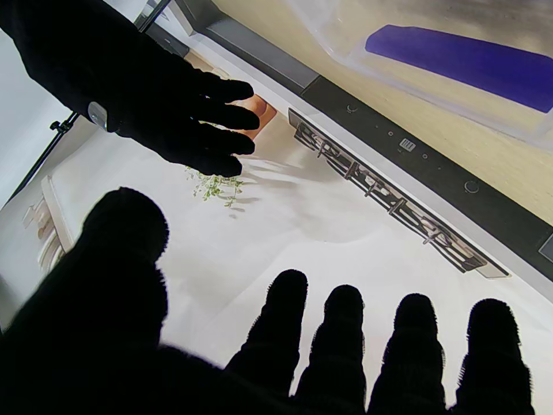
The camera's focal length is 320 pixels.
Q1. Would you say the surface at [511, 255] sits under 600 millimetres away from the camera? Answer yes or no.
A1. yes

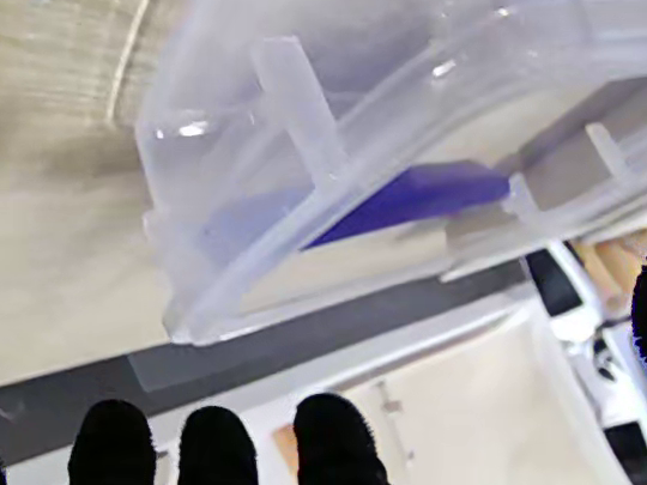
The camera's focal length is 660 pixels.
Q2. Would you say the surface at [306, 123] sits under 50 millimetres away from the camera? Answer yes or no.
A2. no

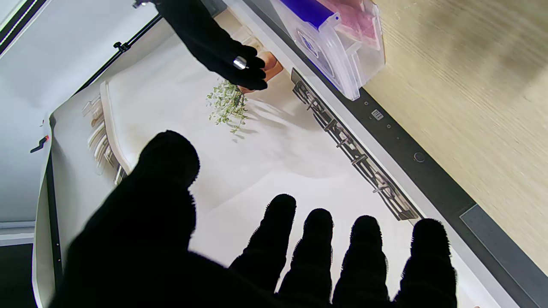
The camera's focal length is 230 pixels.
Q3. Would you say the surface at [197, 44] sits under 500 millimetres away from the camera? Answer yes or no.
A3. yes

